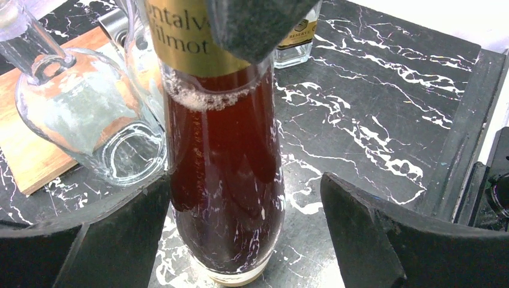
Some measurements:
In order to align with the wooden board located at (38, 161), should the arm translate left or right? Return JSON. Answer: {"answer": "left"}
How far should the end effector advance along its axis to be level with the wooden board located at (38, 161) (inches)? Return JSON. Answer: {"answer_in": 4.6}
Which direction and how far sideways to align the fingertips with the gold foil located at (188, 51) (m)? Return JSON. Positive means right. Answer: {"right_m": -0.015}
